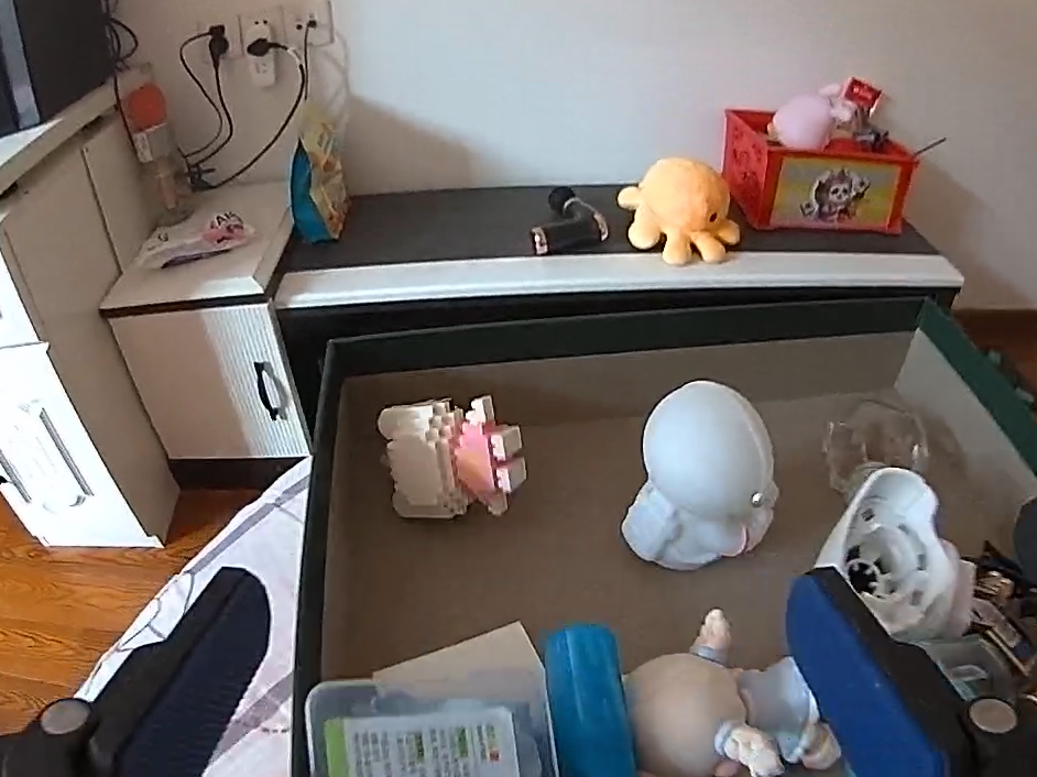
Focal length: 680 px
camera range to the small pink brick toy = 245 mm.
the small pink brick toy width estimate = 49 mm.
